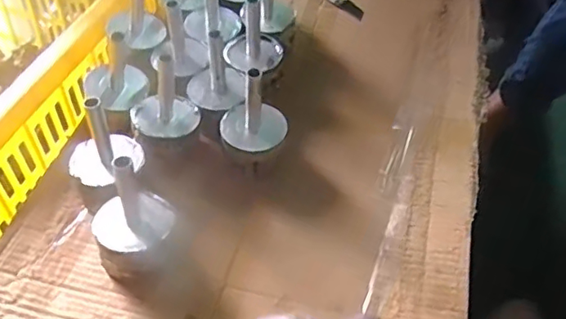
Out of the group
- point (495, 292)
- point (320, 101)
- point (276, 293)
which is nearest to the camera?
point (276, 293)

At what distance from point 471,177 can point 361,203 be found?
10.4 centimetres

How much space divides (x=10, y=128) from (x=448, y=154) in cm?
41.8

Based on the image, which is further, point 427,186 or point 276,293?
point 427,186

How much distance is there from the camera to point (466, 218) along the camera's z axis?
47.1 centimetres

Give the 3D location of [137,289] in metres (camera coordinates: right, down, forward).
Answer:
(-0.114, 0.101, 0.425)

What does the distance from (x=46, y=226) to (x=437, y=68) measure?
430 mm

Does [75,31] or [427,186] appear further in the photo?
[75,31]

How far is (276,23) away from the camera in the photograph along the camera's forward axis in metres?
0.618

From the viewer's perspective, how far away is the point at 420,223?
1.559 feet

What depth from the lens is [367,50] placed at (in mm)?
634

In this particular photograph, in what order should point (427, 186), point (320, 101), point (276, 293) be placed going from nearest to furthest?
point (276, 293) < point (427, 186) < point (320, 101)

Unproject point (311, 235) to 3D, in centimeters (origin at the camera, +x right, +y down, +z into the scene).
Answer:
(2.5, 6.7, 47.9)

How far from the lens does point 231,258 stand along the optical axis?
1.496ft

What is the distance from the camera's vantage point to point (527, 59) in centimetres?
78.9

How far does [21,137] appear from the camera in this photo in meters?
0.578

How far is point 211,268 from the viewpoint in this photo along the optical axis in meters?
0.446

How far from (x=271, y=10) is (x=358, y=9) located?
0.129m

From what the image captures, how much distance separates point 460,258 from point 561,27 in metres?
0.429

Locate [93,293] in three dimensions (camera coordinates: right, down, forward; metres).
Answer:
(-0.148, 0.105, 0.427)

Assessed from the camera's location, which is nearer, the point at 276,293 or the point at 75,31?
the point at 276,293

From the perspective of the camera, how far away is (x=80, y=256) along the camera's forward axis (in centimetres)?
45.0

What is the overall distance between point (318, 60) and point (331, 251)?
0.243 metres
